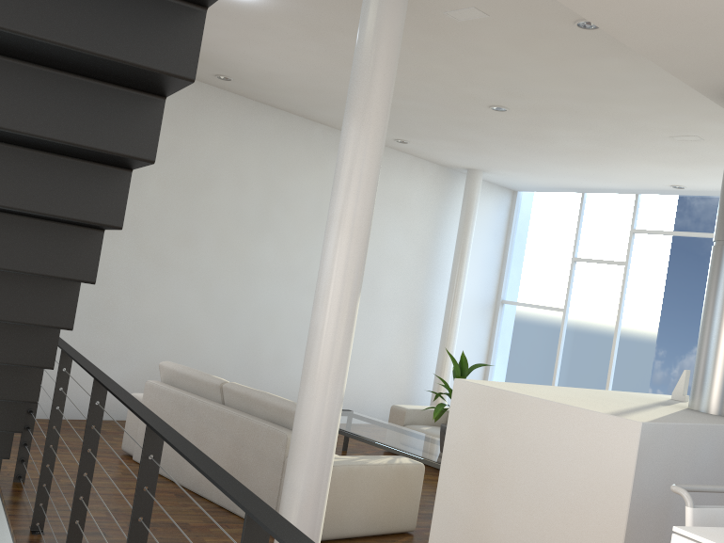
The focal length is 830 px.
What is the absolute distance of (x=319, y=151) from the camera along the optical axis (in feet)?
21.8

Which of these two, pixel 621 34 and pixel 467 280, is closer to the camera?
pixel 621 34

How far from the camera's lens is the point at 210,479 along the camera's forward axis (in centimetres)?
154

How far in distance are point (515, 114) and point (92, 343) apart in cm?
313

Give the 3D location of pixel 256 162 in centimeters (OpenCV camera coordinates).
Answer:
(-79, -82, 624)

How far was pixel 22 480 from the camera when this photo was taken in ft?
12.2

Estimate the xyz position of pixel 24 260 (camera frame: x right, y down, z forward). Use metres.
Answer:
(-0.97, -0.03, 2.37)

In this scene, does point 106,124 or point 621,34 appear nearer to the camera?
point 106,124

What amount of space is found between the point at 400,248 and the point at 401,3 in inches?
187

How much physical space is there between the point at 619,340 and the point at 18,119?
21.2 feet

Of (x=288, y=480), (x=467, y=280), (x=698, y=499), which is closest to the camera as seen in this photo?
(x=288, y=480)

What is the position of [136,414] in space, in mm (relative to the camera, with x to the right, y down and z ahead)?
(-561, 356, 2066)

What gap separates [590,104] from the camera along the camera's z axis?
16.0ft

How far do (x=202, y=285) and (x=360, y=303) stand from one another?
1605mm

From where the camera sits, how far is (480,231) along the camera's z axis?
8.17 meters

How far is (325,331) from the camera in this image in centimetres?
264

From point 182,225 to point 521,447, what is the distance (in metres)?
3.59

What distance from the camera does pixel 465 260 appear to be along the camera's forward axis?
24.8 ft

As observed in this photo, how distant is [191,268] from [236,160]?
0.87m

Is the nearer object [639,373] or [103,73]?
[103,73]

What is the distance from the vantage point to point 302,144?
6525 millimetres

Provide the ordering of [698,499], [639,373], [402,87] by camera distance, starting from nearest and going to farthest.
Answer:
[698,499] < [402,87] < [639,373]

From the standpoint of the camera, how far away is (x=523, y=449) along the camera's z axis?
288cm
